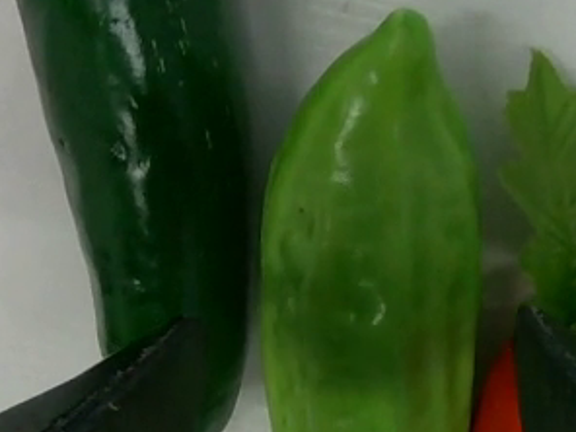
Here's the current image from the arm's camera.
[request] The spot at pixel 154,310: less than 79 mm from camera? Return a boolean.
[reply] false
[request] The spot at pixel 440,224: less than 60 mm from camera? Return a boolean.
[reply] false
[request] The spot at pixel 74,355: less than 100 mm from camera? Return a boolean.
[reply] false
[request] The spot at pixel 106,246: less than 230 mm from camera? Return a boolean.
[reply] true
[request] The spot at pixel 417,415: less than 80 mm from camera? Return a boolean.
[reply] false
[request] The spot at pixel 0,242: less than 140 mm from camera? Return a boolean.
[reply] false
